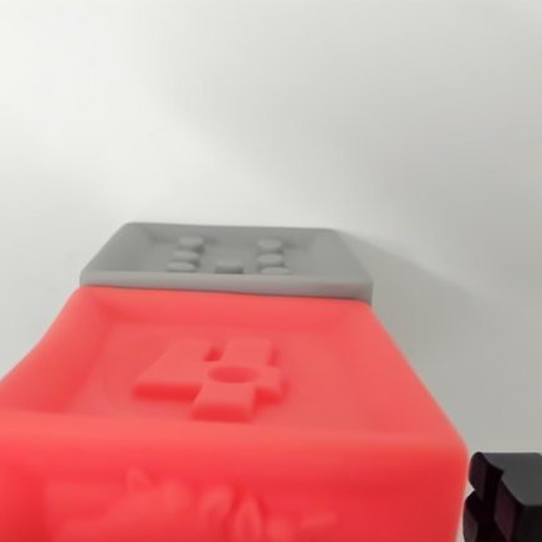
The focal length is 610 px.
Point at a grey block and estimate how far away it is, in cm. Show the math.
Pixel: (249, 260)
Endpoints: (100, 251), (362, 266)
Size in the image = sqrt((362 - 100)**2 + (266 - 251)**2) = 262 px
True size ~ 5.8 cm
Depth = focal length * true size / size in the image = 610 * 5.8 / 262 = 13.5 cm
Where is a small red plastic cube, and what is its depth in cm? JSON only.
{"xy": [185, 444], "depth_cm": 6.7}
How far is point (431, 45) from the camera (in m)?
0.153
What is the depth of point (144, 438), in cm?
6.8
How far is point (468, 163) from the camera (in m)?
0.160
